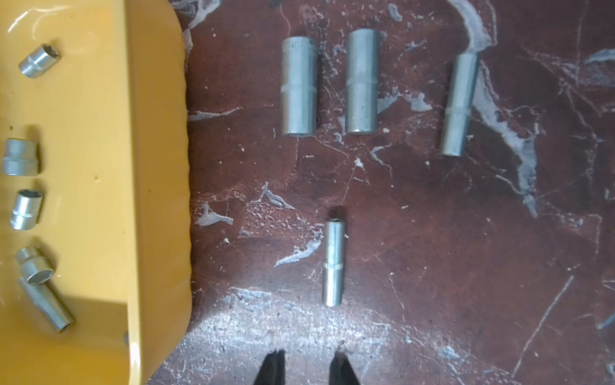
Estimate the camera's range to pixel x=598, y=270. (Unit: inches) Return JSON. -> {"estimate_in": 6.1}
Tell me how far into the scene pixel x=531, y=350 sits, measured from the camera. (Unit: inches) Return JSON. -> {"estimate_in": 6.4}
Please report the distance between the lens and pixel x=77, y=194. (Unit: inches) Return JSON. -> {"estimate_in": 8.1}
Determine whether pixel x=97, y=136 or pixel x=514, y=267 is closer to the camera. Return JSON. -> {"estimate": "pixel x=514, y=267"}
